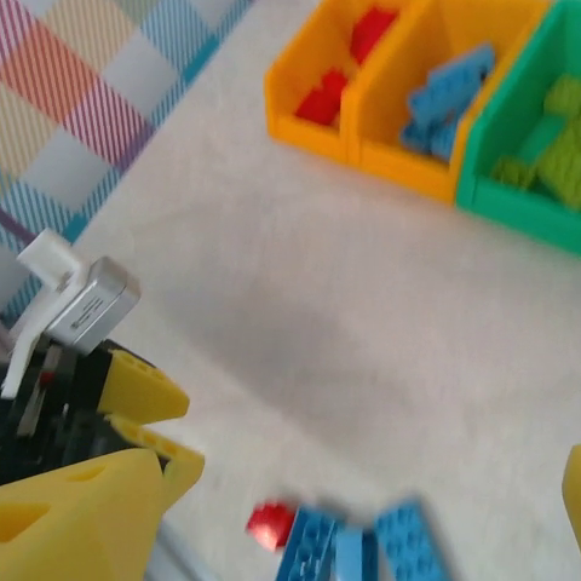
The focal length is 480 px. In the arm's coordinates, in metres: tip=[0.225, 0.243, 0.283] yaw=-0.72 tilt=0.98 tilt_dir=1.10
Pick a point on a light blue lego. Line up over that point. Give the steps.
Light blue lego: at (306, 559)
Where the gripper would land: (505, 514)
Offset right in the image ~ -0.143 m
Offset up in the image ~ -0.027 m
Image right, in the arm's axes = (cos(yaw), sin(yaw)) = (cos(-0.72), sin(-0.72)) = (0.752, -0.659)
Image up, in the arm's axes = (-sin(yaw), cos(yaw)) = (0.659, 0.752)
Move = offset right * image right + offset up * image up = -0.143 * (0.752, -0.659) + (-0.027) * (0.659, 0.752) = (-0.125, 0.074) m
Goal = tip + move = (0.225, 0.243) + (-0.125, 0.074) = (0.100, 0.317) m
Length of the move = sqrt((-0.125)**2 + 0.074**2) = 0.145 m
Already lined up (within 0.02 m)? 0.145 >= 0.02, so no
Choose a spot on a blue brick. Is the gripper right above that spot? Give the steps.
Blue brick: at (403, 535)
Where the gripper would land: (505, 514)
Offset right in the image ~ -0.067 m
Offset up in the image ~ -0.012 m
Image right, in the arm's axes = (cos(yaw), sin(yaw)) = (cos(-0.72), sin(-0.72)) = (0.752, -0.659)
Image up, in the arm's axes = (-sin(yaw), cos(yaw)) = (0.659, 0.752)
Move = offset right * image right + offset up * image up = -0.067 * (0.752, -0.659) + (-0.012) * (0.659, 0.752) = (-0.058, 0.035) m
Goal = tip + move = (0.225, 0.243) + (-0.058, 0.035) = (0.167, 0.278) m
Length of the move = sqrt((-0.058)**2 + 0.035**2) = 0.068 m
Lined up (within 0.02 m)? 0.068 >= 0.02, so no
